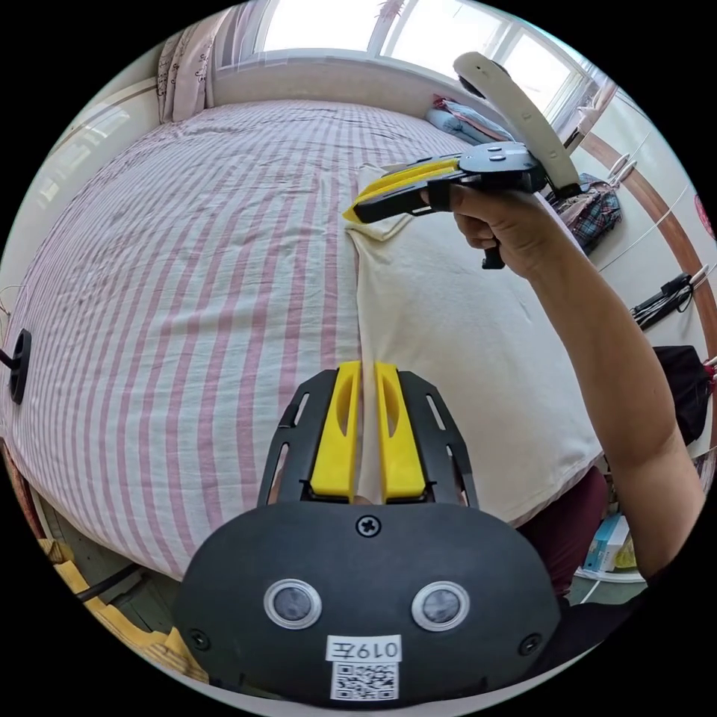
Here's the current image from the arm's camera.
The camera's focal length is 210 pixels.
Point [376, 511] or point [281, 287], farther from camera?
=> point [281, 287]
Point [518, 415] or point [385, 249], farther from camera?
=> point [385, 249]
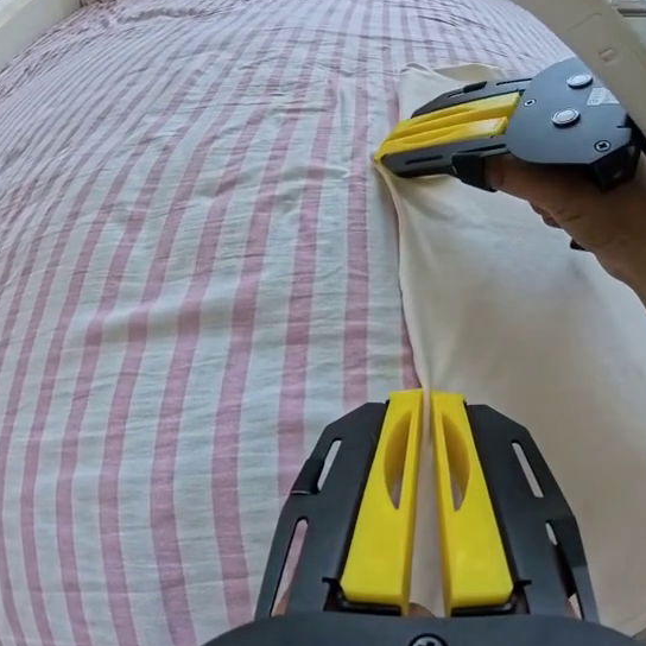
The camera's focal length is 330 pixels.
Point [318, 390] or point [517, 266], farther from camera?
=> point [517, 266]
